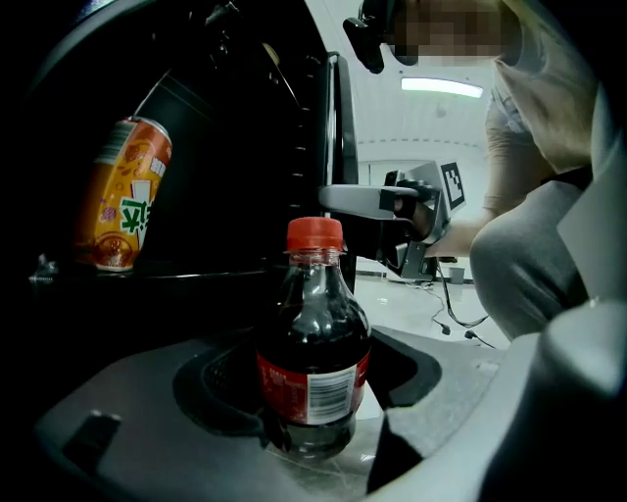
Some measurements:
Q: What's the distance to the surface at (373,201) from the camera position?
A: ~0.13 metres
Q: Tell me how far into the scene the surface at (405,148) sits, measured from the camera.
A: ~2.52 metres
Q: Do you think the surface at (412,232) or the surface at (325,148) is closer to the camera?
A: the surface at (412,232)
Q: The surface at (366,136) and the surface at (447,267): which is further from the camera?
A: the surface at (366,136)
Q: What is the true 3D distance from the surface at (373,201) to the surface at (366,136)?
A: ~3.69 metres
Q: What distance separates the surface at (383,152) from the camera?
A: ~2.74 metres
